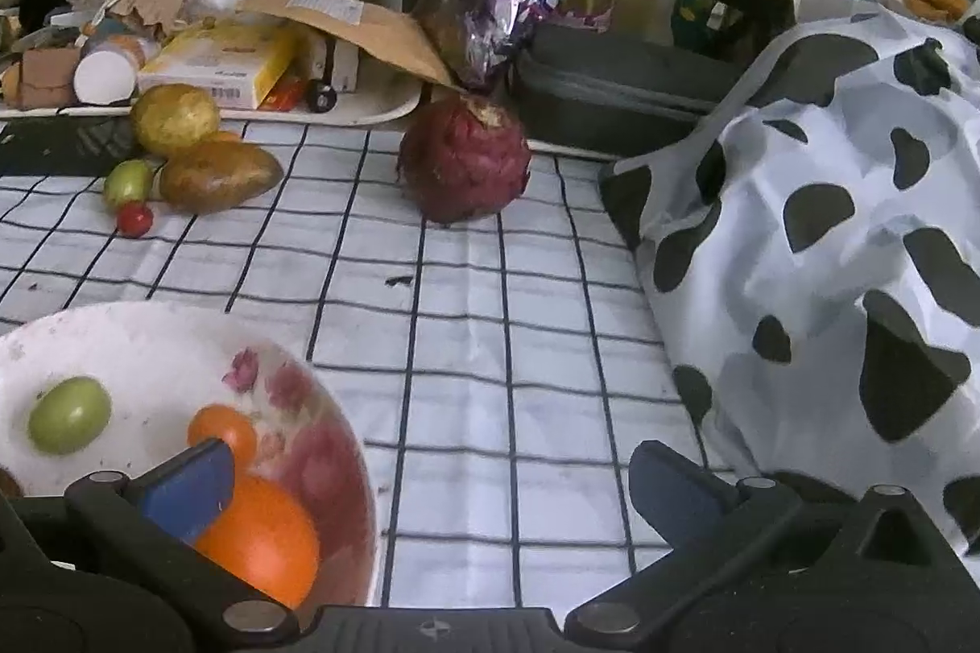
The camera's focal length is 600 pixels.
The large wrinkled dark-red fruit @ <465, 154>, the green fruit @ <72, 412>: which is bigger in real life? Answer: large wrinkled dark-red fruit
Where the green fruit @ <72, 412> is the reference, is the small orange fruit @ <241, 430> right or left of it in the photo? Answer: right
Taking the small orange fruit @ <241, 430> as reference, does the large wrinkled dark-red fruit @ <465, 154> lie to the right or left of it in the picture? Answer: right
